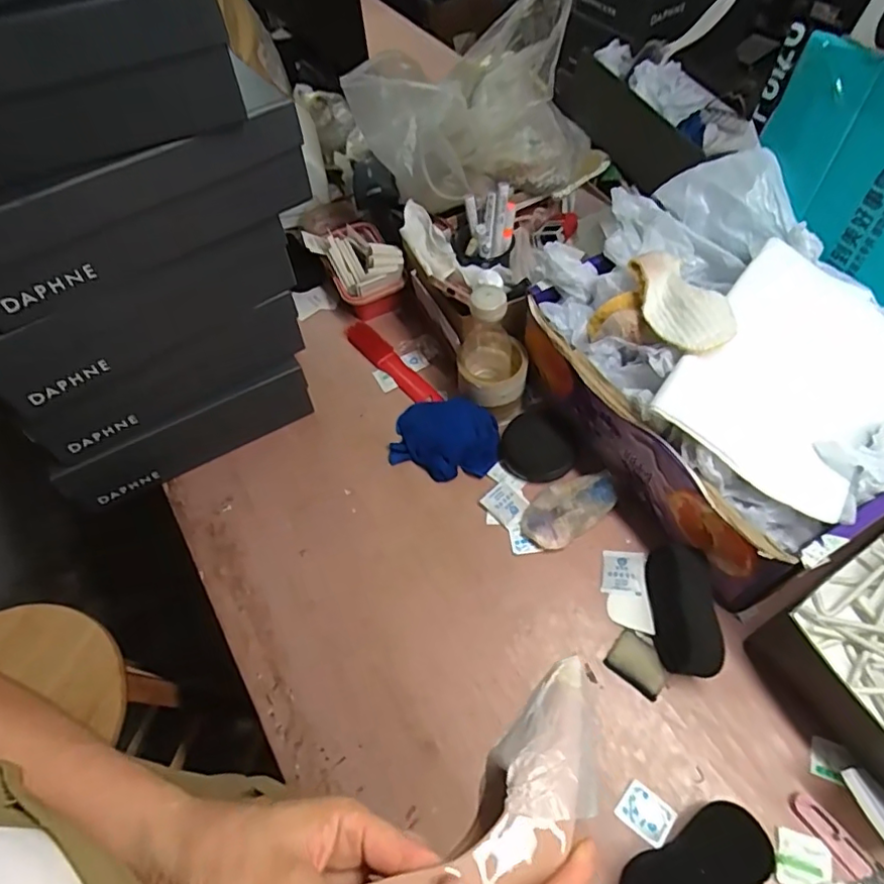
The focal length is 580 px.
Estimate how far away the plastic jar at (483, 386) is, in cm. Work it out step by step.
Edge pixels: (504, 332), (503, 408)
Real size: about 9.5 cm
Size in the image = sqrt((504 - 503)^2 + (408 - 332)^2) = 76 px
Distance = focal length * real size / size in the image = 580 * 9.5 / 76 = 72.5 cm
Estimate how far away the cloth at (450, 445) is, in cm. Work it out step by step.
Edge pixels: (389, 446), (499, 445)
Real size: about 13.9 cm
Size in the image = sqrt((499 - 389)^2 + (446 - 445)^2) = 110 px
Distance = focal length * real size / size in the image = 580 * 13.9 / 110 = 73.3 cm
